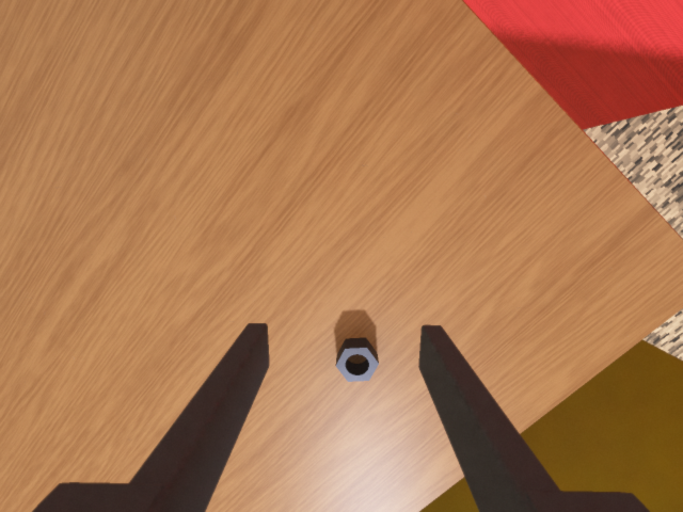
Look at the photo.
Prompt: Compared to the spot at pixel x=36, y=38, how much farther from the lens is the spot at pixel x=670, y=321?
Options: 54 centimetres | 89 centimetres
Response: 89 centimetres

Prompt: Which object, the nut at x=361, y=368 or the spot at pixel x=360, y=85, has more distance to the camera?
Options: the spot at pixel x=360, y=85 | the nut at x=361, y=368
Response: the nut at x=361, y=368

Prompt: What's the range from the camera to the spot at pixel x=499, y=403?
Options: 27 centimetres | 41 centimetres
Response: 27 centimetres

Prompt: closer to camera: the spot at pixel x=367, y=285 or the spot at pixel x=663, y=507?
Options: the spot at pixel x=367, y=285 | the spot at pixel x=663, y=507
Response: the spot at pixel x=367, y=285

